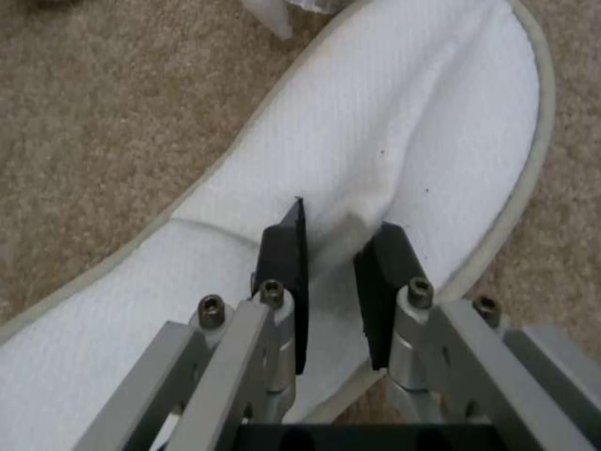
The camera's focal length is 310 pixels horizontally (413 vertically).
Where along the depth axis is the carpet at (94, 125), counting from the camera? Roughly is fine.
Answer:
7 inches
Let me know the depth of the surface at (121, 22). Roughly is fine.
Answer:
8 inches
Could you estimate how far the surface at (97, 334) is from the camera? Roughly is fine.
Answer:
5 inches
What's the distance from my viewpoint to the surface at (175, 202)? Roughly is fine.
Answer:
6 inches
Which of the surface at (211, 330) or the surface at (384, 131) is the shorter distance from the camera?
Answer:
The surface at (211, 330)
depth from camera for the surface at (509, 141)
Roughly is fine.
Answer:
5 inches
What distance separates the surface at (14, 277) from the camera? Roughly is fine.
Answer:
6 inches
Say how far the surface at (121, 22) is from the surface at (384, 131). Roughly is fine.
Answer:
7 inches
